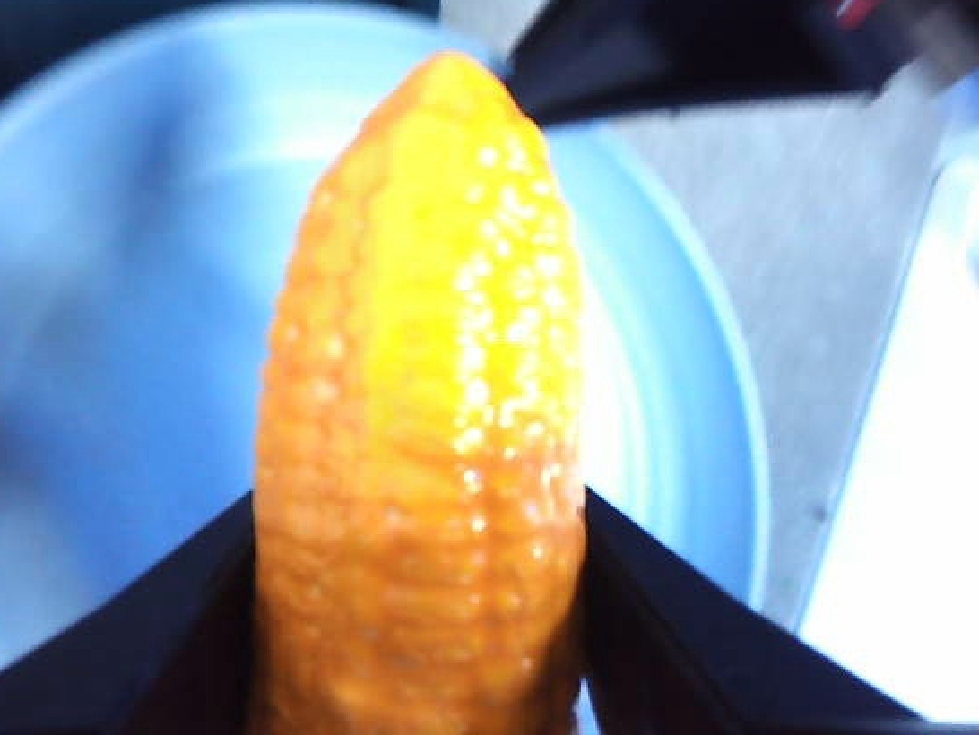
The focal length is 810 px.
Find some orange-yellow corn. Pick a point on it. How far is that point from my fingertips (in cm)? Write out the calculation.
Where the fingertips would meet: pixel (427, 501), depth ≈ 12.3 cm
Orange-yellow corn: pixel (420, 529), depth ≈ 8.1 cm
Forward = object depth − fingertip depth = 8.1 − 12.3 = -4.2 cm
Right of the fingertips ≈ -0.1 cm
Down from the fingertips ≈ -0.7 cm
Total distance = √(forward² + right² + down²) = √((-4.2)² + (-0.1)² + (-0.7)²) = 4.3 cm
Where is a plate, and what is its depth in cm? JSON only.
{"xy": [51, 339], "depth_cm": 17.3}
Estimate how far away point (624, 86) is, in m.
0.17
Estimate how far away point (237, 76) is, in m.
0.20
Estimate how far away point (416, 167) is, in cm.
9.1
